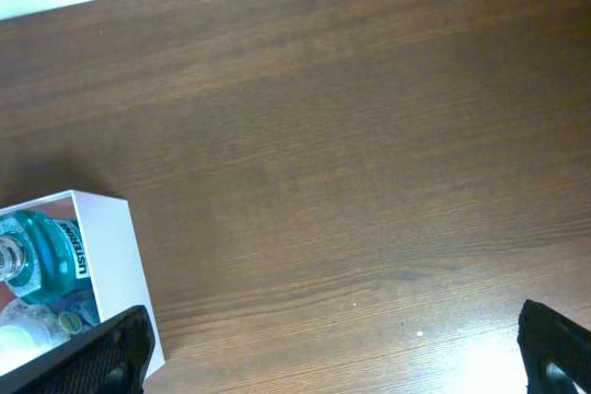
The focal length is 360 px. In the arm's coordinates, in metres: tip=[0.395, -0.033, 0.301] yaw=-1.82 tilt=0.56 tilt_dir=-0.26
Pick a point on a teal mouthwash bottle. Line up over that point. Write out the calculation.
Teal mouthwash bottle: at (31, 256)
Spot straight below the gripper: (321, 263)
Error right in the picture: about -0.230 m
Error up in the picture: about 0.011 m
Picture right, in the arm's axes = (cos(yaw), sin(yaw)) = (cos(-1.82), sin(-1.82)) = (-0.247, -0.969)
Picture up, in the arm's axes = (-sin(yaw), cos(yaw)) = (0.969, -0.247)
Move = error right * picture right + error up * picture up = -0.230 * (-0.247, -0.969) + 0.011 * (0.969, -0.247) = (0.067, 0.220) m
Goal = tip + move = (0.395, -0.033) + (0.067, 0.220) = (0.462, 0.187) m
Length of the move = sqrt(0.067^2 + 0.220^2) = 0.230 m
Lined up already (within 0.02 m)? 0.230 >= 0.02, so no
